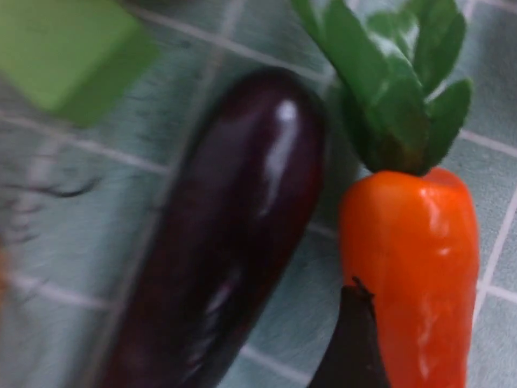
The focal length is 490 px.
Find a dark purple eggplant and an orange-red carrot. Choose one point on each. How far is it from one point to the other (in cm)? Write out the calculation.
Dark purple eggplant: at (234, 215), depth ≈ 13.0 cm
Orange-red carrot: at (412, 259), depth ≈ 12.3 cm
Difference in the image plane ≈ 4.7 cm
Depth difference = 13.0 - 12.3 = 0.7 cm
Straight-line distance = √(difference in the image plane² + depth difference²) = √(4.7² + 0.7²) = 4.8 cm
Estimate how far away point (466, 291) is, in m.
0.127
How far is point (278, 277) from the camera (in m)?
0.142
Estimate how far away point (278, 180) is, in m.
0.131
